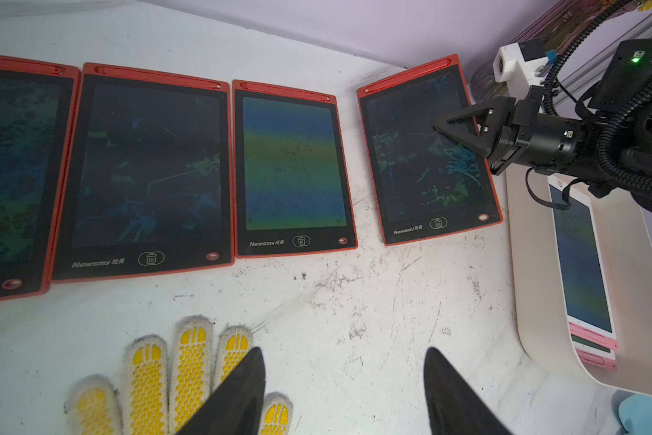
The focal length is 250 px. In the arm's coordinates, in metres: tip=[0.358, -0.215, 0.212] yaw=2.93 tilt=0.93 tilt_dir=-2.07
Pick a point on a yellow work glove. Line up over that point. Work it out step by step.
Yellow work glove: at (182, 370)
Where the gripper would land: (284, 345)
Offset right in the picture ≈ -0.086 m
Offset up in the picture ≈ -0.018 m
Picture right, in the arm's axes = (cos(yaw), sin(yaw)) = (cos(2.93), sin(2.93)) = (-0.978, 0.210)
Picture up, in the arm's axes = (-sin(yaw), cos(yaw)) = (-0.210, -0.978)
Move = offset right * picture right + offset up * picture up = -0.086 * (-0.978, 0.210) + (-0.018) * (-0.210, -0.978) = (0.088, 0.000) m
New position = tip + move = (0.358, -0.215) + (0.088, 0.000) = (0.446, -0.215) m
Length of the move = sqrt(0.088^2 + 0.000^2) = 0.088 m
Already lined up (within 0.02 m)? 0.088 >= 0.02, so no
